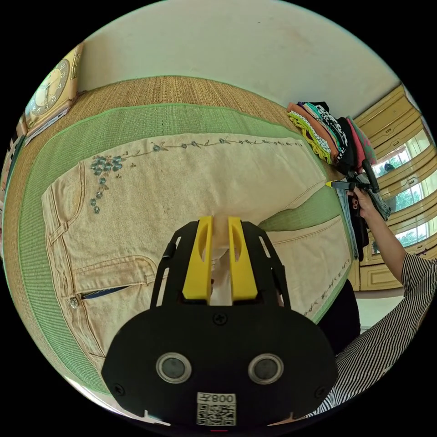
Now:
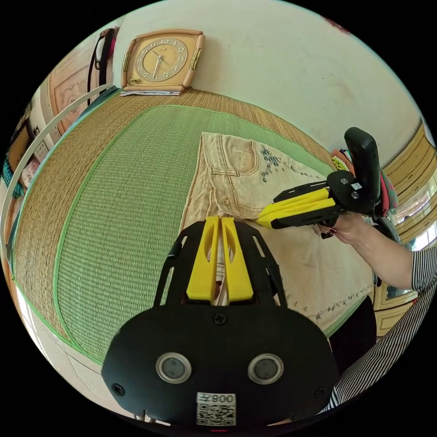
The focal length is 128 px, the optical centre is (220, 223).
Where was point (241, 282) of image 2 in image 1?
moved
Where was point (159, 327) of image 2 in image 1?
on the gripper
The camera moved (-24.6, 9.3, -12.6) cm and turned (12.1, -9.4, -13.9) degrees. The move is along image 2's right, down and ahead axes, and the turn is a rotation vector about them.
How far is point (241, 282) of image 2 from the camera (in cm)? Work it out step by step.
Same point in image 1: it moved, so can't triangulate
Depth by eye ≈ 6.8 cm
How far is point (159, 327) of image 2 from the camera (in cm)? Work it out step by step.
Same point in image 1: it moves with the camera, so can't triangulate
Depth by eye ≈ 4.1 cm
